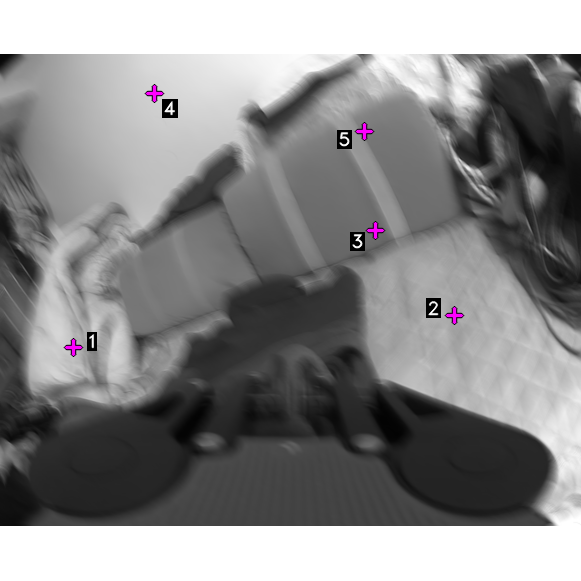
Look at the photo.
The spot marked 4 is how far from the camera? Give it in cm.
73.0
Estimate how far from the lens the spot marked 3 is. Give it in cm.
57.9
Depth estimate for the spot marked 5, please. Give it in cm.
49.3
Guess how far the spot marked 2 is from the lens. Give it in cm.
36.5
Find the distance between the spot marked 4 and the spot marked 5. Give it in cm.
85.9
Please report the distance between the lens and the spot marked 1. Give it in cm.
65.9
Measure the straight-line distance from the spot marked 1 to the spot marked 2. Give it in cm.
100.1
